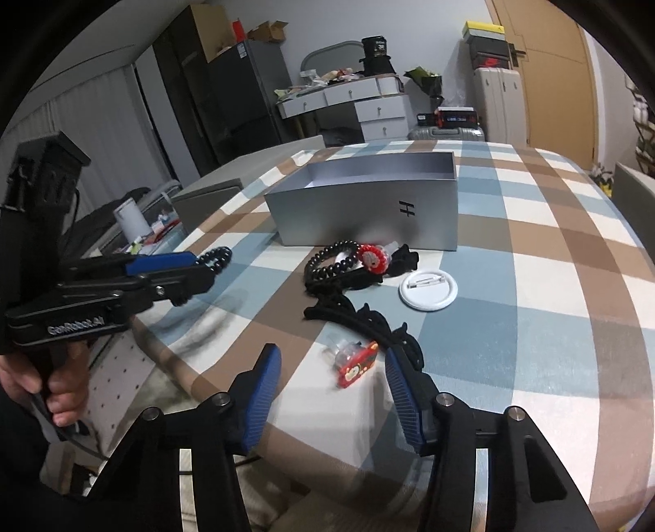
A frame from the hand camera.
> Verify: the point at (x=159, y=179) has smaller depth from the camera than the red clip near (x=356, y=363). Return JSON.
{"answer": false}
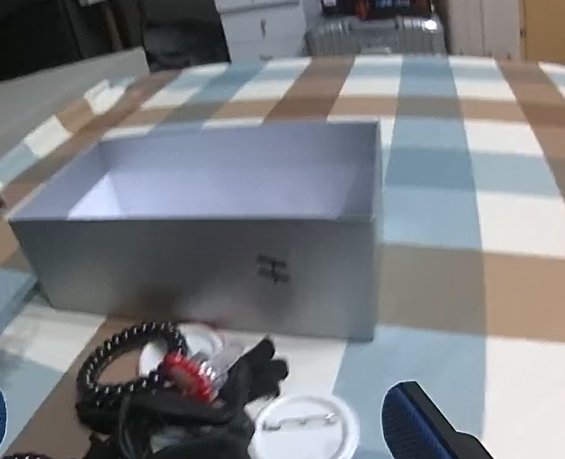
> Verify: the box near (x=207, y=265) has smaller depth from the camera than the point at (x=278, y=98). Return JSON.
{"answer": true}
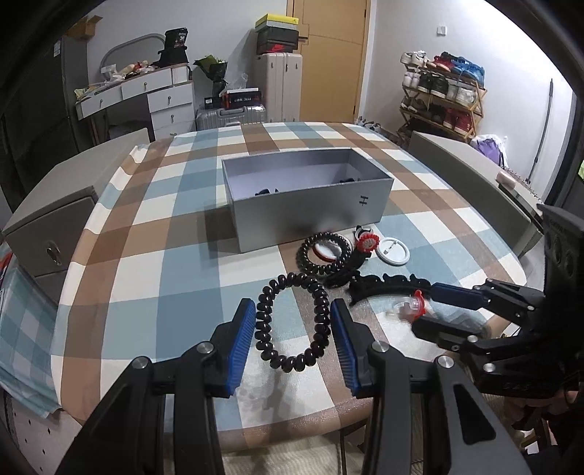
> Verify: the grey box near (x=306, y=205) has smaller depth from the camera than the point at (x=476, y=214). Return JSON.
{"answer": true}
